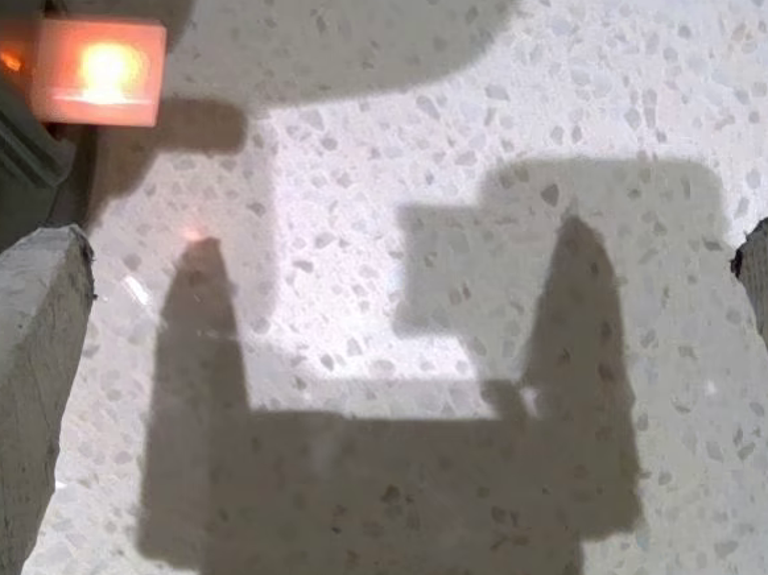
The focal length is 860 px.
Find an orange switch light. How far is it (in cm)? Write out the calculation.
Location: (98, 67)
Opposite edges: (94, 124), (101, 19)
Span in the image = sqrt((101 - 94)^2 + (124 - 19)^2) = 105 px
True span: about 1.8 cm
Distance from the camera = focal length * true span / span in the image = 860 * 1.8 / 105 = 14.7 cm
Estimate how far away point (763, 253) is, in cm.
12.2
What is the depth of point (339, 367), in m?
0.177
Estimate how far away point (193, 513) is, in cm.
16.9
